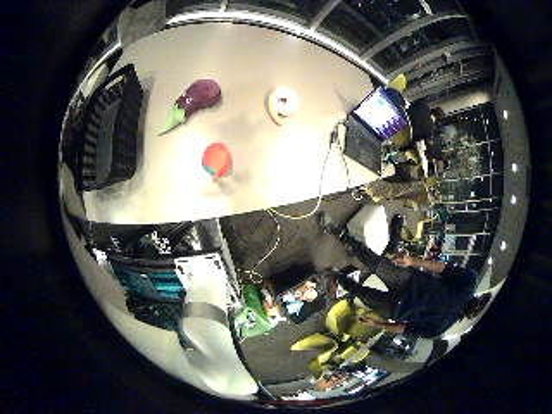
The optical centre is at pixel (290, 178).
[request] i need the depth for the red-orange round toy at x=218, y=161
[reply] About 295 mm from the camera.
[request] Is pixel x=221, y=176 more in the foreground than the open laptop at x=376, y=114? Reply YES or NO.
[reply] YES
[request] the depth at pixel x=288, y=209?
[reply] It's roughly 1182 mm from the lens.
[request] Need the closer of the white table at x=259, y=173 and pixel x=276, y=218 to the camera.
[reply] That would be the white table at x=259, y=173.
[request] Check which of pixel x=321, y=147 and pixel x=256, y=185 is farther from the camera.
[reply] pixel x=321, y=147
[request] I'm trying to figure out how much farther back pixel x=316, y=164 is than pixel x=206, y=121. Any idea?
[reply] Around 169 mm, I think.
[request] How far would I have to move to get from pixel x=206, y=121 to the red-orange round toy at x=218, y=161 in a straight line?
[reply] They're about 163 mm apart.
